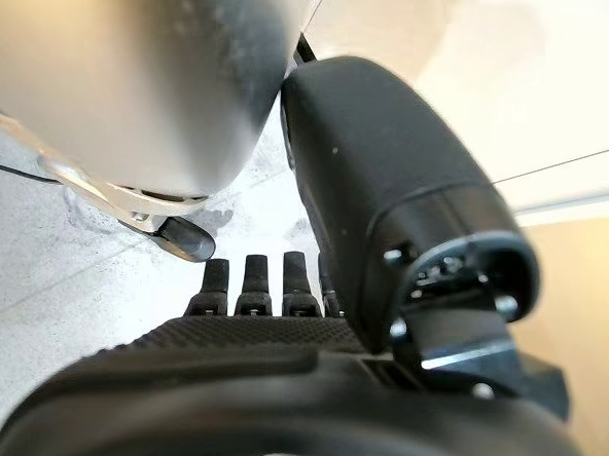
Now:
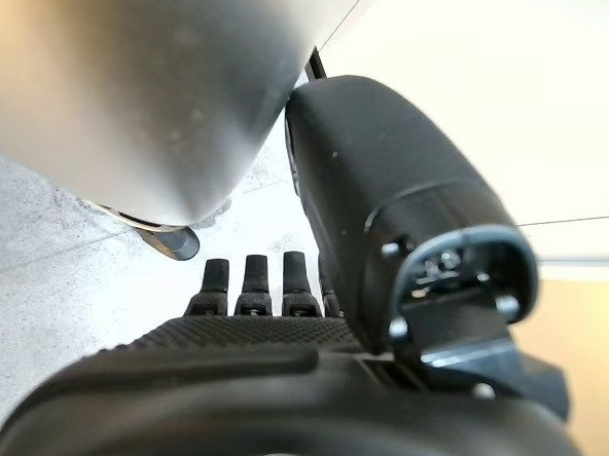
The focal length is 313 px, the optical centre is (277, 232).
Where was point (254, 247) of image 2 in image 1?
[269, 239]
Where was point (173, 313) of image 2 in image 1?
hidden
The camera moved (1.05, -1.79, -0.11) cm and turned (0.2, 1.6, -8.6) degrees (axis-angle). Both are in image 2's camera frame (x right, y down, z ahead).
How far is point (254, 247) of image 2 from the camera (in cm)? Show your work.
Same point in image 1: (269, 239)
Lens distortion: small
Corrected for the turn = (269, 239) rotated by (-0.2, -1.6, 8.6) degrees = (259, 238)
Parallax in y = 238 - 247 = -9 px, too small to triangulate
Estimated depth ≈ 61.7 cm
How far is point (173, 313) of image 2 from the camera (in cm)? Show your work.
Same point in image 1: hidden, so can't triangulate
Estimated depth ≈ 55.2 cm
